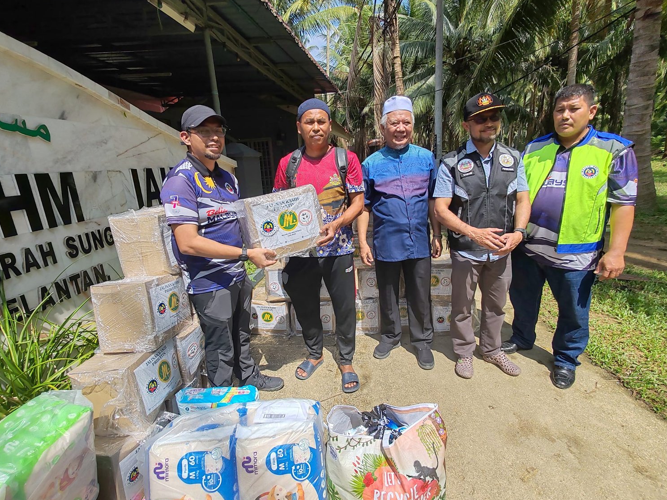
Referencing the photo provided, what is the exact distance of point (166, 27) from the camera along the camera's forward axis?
5.43 meters

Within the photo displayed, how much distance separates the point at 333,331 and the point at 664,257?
17.5 feet

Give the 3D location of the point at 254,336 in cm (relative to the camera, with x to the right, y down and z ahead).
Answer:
(-85, 93, 372)

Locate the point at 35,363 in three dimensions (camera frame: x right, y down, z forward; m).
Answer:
(-1.82, 0.70, 2.11)

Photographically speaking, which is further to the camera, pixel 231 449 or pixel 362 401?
pixel 362 401

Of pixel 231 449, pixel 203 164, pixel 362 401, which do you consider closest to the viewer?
pixel 231 449

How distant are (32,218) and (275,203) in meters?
2.03

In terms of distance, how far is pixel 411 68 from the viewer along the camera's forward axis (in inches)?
793

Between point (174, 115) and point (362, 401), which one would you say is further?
point (174, 115)

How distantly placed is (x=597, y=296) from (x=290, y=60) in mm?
7044

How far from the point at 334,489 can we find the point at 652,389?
8.05 feet

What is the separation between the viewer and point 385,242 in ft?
9.35

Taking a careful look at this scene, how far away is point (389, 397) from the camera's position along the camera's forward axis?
2.63m

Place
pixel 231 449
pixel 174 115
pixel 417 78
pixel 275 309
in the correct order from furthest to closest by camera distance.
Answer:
pixel 417 78
pixel 174 115
pixel 275 309
pixel 231 449

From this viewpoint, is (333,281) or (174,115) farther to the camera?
(174,115)

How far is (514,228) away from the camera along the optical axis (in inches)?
106

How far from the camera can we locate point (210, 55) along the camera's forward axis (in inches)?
205

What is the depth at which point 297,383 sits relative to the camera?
2.86 m

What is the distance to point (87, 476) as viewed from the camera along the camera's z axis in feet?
4.81

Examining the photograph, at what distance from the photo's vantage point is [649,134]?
6637mm

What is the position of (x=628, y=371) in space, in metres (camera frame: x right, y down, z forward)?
(2.29, 0.94, 2.73)

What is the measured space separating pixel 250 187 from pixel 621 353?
710 cm

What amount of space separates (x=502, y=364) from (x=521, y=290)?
0.63 m
